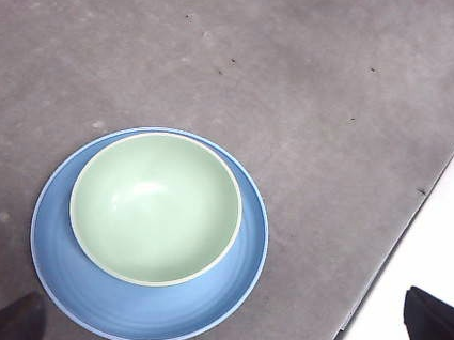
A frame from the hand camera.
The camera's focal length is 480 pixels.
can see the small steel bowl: No.
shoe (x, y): Not in frame.
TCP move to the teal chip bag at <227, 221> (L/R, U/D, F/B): Not in view.
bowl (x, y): <156, 207>
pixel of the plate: <145, 306>
